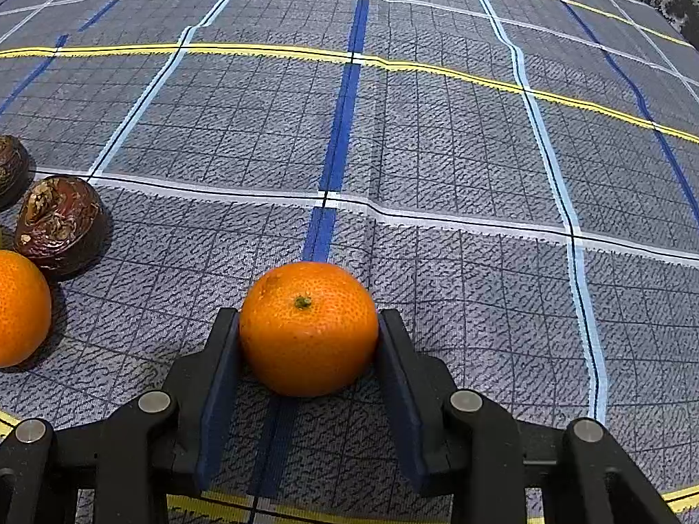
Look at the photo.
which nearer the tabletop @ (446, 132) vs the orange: orange
